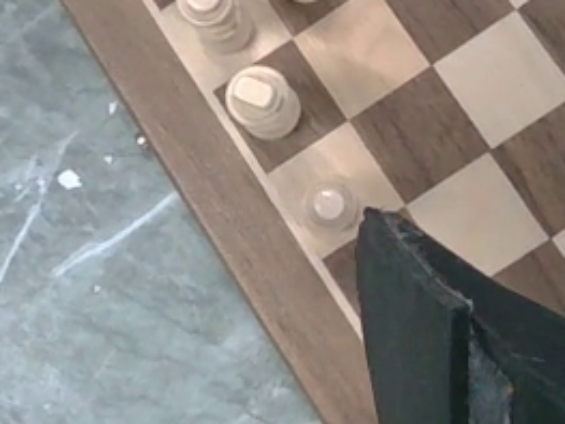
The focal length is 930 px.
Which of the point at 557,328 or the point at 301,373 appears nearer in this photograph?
the point at 557,328

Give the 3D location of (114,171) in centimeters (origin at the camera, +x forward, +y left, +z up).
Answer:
(31.6, 5.8, 1.4)

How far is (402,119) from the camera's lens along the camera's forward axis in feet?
0.94

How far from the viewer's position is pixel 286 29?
0.942ft

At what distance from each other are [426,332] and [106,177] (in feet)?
0.73

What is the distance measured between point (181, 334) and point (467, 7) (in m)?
0.14

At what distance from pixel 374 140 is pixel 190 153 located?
0.187 ft

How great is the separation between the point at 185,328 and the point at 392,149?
9.2 cm

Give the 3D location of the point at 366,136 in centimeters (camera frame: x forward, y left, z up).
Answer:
(28.6, -2.5, 2.3)

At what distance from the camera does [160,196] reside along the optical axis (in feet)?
1.03

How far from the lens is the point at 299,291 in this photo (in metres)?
0.29

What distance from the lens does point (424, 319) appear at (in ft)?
0.36

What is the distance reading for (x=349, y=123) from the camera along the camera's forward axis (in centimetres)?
28.6

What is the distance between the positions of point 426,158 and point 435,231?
0.02 metres

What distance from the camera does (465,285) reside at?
0.357 ft

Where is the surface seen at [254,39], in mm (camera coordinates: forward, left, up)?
(288, 9, 54)

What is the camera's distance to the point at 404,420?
12.1cm

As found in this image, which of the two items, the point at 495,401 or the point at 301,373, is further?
the point at 301,373

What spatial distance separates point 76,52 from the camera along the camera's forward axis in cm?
31.7

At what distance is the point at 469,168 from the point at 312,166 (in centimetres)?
4.6
